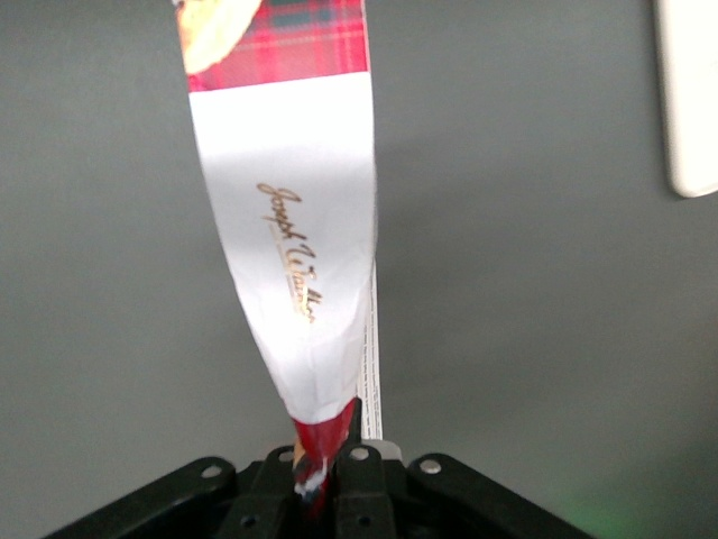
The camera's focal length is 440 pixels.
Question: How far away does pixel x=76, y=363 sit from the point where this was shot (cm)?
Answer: Roughly 42.6 cm from the viewpoint.

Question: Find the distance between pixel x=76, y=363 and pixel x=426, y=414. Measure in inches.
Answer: 15.0 in or so.

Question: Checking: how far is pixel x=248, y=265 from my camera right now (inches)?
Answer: It's 4.0 in away.

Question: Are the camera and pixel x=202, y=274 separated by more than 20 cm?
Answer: yes

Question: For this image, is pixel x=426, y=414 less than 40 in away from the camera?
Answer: yes

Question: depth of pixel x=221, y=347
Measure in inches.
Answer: Roughly 17.7 in from the viewpoint.

